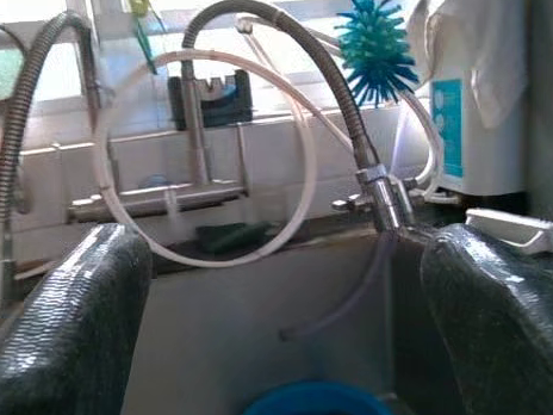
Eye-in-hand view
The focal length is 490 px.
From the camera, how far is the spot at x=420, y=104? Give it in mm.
411 mm

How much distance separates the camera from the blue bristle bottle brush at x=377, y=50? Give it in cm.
37.6 cm

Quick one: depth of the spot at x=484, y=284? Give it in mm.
78 mm

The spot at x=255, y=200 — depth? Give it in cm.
51.8 cm

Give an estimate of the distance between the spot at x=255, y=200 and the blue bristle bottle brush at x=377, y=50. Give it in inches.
8.3 in

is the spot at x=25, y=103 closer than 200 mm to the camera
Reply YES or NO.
NO

